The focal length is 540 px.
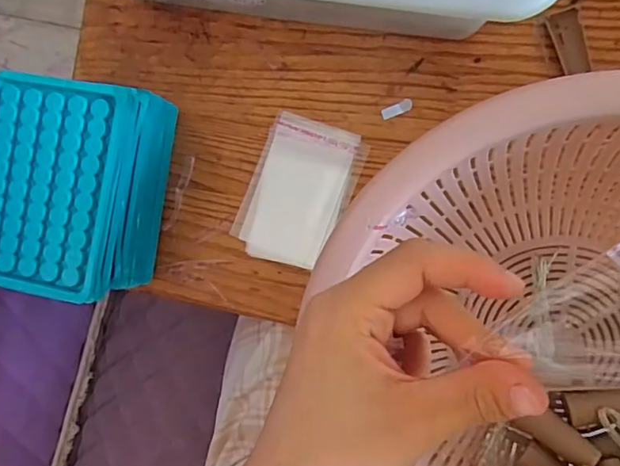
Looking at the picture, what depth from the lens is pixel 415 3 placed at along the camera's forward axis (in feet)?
0.86

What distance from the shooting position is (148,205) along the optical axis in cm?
37.4

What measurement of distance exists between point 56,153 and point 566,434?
1.162 feet

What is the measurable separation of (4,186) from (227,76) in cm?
16.6

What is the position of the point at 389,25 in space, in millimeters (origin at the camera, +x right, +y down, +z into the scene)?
(55, -143, 371)

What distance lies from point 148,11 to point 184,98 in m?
0.07

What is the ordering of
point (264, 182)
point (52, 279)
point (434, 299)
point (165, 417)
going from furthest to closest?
point (165, 417)
point (264, 182)
point (52, 279)
point (434, 299)

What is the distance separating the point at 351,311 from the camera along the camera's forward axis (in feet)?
0.60

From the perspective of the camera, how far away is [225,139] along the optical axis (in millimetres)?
396

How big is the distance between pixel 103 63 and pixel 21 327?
0.697ft

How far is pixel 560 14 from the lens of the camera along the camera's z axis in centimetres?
34.8

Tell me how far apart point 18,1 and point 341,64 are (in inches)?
36.37

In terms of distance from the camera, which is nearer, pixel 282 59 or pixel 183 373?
pixel 282 59

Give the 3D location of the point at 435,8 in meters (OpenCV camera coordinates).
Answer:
(0.061, -0.109, 0.262)

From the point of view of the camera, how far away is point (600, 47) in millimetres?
348

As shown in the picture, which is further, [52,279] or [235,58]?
[235,58]

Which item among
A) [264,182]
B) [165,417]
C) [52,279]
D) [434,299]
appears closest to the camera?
[434,299]

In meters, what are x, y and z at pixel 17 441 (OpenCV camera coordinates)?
(-0.244, 0.173, 0.455)

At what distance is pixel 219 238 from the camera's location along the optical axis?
395mm

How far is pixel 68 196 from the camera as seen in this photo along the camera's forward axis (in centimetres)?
33.3

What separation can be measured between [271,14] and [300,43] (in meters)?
0.03

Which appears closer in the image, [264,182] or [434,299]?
[434,299]

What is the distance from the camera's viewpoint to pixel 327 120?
1.255 feet
